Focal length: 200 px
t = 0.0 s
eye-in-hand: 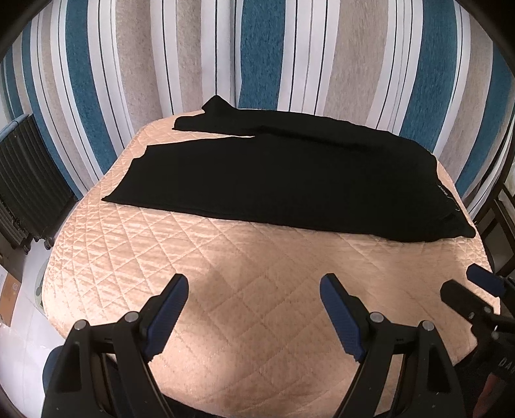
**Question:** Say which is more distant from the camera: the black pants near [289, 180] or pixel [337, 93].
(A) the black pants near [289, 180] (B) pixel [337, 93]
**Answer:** B

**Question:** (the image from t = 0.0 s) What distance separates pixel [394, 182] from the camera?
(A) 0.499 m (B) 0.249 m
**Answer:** B

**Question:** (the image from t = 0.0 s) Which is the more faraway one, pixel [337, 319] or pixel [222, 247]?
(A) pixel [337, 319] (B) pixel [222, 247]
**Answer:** B

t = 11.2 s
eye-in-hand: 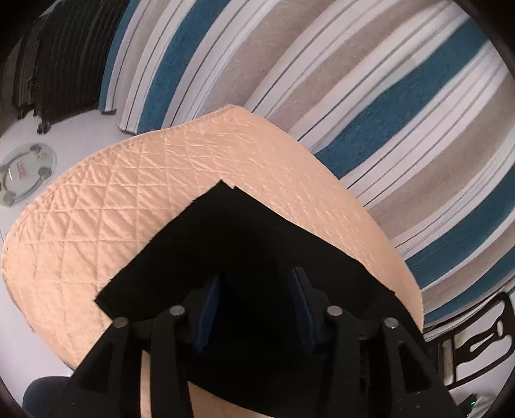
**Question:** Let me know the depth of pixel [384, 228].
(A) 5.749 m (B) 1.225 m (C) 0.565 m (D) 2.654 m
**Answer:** C

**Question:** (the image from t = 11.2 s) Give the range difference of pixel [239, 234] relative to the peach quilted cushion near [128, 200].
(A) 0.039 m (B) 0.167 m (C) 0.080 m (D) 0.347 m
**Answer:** A

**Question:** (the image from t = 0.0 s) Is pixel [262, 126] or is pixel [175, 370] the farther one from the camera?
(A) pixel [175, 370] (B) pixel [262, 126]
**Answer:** B

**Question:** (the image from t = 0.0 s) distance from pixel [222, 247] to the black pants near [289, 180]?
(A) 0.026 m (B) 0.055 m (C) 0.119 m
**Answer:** C

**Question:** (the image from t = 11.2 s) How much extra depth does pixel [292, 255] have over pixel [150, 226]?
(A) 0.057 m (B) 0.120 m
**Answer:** A

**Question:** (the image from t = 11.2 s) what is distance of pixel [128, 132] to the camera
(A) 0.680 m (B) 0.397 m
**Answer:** A

